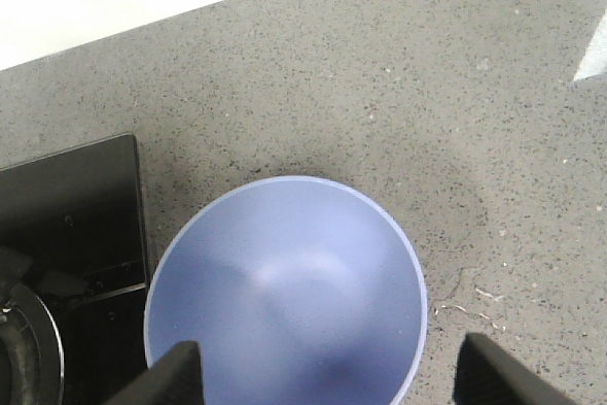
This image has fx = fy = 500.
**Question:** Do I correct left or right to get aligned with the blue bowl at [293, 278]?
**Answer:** That's left.

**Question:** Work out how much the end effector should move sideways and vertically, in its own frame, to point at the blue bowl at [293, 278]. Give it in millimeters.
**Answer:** Move the gripper 24 mm to the left and 73 mm down.

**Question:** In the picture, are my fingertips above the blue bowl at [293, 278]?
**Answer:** No.

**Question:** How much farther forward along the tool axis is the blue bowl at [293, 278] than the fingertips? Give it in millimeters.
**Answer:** Close to 206 mm.

